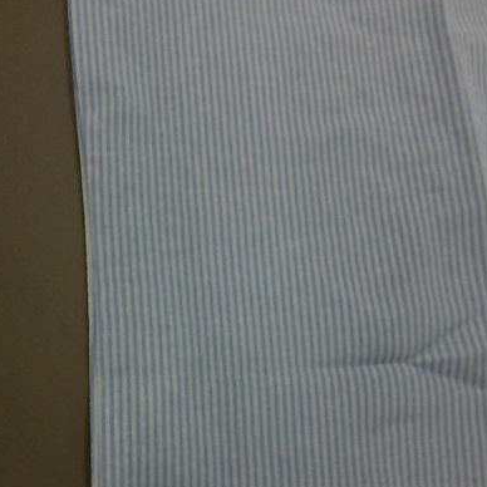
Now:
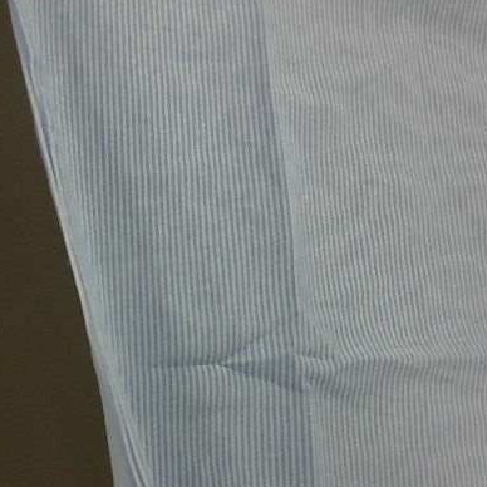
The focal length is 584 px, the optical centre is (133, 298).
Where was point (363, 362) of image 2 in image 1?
out of view
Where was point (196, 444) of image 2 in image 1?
[383, 462]
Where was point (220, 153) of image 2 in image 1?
[389, 109]
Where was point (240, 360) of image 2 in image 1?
[432, 358]
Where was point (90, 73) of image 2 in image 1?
[232, 22]
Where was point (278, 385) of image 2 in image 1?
[480, 388]
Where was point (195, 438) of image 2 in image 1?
[381, 454]
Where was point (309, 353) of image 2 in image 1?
out of view
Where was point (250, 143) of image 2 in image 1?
[425, 95]
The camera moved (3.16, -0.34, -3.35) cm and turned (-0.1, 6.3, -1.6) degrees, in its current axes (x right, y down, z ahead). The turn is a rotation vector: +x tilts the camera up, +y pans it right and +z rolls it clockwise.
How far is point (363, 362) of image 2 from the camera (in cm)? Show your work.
In image 1: out of view, so can't triangulate
Depth ≈ 24.0 cm
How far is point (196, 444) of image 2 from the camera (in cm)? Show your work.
In image 1: (383, 462)
Lens distortion: small
With the camera's turn undone = (383, 462) rotated by (0.1, -6.3, 1.6) degrees = (306, 460)
Parallax in x = 306 − 196 = 110 px
Pixels from centre = 306 − 133 = 173 px
Depth = (focal length × move right − pixels from centre × move ahead) / parallax = (584 × 3.16 − 173 × (-3.35)) / 110 = (1845.44 − (-579.55)) / 110 = 2424.99 / 110 = 22.0 cm
